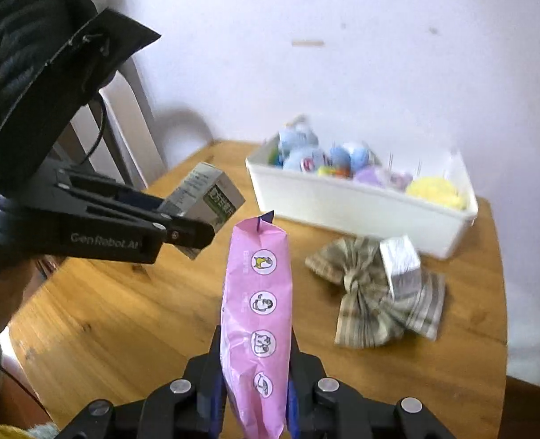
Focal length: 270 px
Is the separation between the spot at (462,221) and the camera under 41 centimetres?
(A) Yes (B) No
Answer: A
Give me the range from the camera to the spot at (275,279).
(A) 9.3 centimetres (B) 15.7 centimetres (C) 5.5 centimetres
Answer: A
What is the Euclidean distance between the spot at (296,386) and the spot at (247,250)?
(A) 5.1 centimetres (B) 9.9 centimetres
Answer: A
